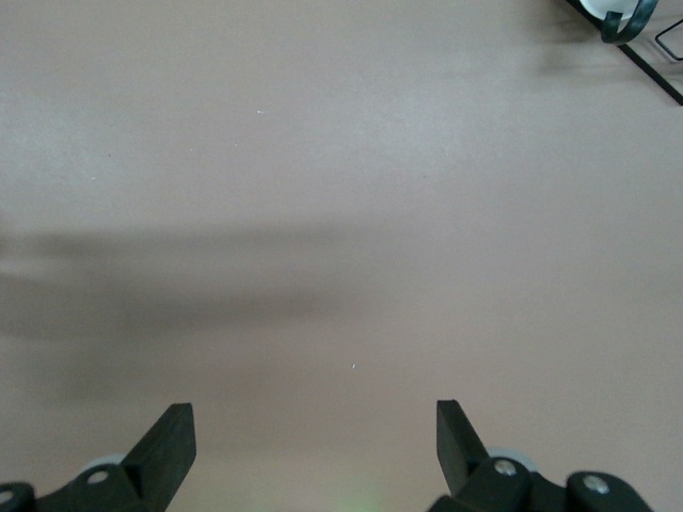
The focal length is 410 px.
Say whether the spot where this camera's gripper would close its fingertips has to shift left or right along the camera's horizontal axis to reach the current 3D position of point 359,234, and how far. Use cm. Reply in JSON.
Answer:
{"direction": "right", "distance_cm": 3.1}

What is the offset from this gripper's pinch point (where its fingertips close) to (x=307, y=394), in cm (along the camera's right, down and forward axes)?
(-4.2, 14.1, 44.1)

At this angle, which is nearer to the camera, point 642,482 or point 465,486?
point 465,486

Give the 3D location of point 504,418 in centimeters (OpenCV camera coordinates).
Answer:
(23.8, 23.9, 61.0)

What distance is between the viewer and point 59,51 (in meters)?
0.512

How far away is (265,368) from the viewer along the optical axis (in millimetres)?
598

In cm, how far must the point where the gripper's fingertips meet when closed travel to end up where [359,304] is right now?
41.3

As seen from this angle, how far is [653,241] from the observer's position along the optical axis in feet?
1.809

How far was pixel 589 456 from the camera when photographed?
2.038ft

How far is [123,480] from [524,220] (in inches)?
21.44

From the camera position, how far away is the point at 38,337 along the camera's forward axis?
1.943 ft

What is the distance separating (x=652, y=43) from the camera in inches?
19.62

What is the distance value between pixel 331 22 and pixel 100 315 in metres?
0.502

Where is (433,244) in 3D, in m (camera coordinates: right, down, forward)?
(0.121, -0.017, 0.556)

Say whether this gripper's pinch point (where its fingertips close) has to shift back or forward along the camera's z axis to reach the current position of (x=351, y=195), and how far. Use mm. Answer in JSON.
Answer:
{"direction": "forward", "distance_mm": 380}

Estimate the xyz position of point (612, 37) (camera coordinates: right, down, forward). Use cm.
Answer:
(27.4, -22.5, 41.8)

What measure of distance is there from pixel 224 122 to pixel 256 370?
13.63 inches

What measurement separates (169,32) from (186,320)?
1.233 feet

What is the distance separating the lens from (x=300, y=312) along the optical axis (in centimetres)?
57.9

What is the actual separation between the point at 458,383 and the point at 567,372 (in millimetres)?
158

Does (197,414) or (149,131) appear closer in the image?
(149,131)

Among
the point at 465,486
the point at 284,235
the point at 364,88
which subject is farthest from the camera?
the point at 284,235

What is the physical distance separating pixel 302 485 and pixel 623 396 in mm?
500

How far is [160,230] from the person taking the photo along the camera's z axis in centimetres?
55.7

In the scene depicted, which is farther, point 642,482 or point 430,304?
point 642,482

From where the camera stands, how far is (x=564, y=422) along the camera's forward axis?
0.610 m

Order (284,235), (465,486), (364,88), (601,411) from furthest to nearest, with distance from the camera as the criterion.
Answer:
1. (601,411)
2. (284,235)
3. (364,88)
4. (465,486)
